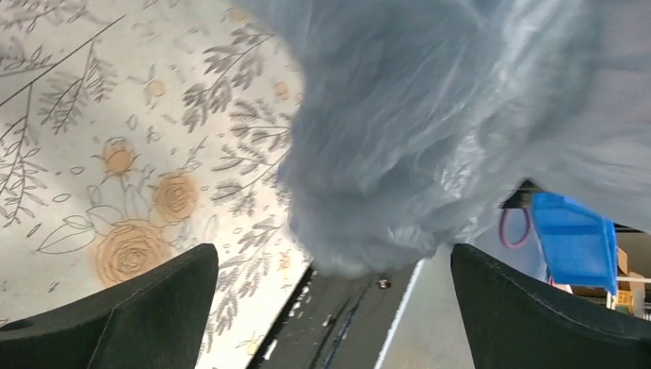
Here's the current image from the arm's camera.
what is distance of the point at (638, 273) to the camera 359.9 cm.
How far apart are the point at (487, 269) and the point at (237, 115) in real space, point to point? 21.3 cm.
Which one is closer to the lens, the point at (487, 269) or the point at (199, 57), in this image? The point at (487, 269).
From the camera, how far is the point at (377, 360)? 37.1 cm.
Is the point at (237, 115) or the point at (371, 344) the nearer one? The point at (237, 115).
What's the camera depth reading for the point at (152, 219)? 23.4 cm.
